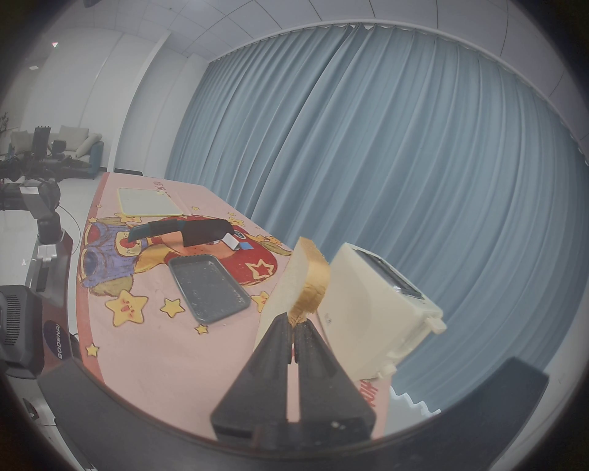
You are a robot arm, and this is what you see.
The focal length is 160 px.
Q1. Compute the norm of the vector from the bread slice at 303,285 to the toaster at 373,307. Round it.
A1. 7 in

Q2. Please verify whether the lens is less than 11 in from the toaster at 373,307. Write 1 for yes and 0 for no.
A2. 1

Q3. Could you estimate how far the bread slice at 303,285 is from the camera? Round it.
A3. 3 in

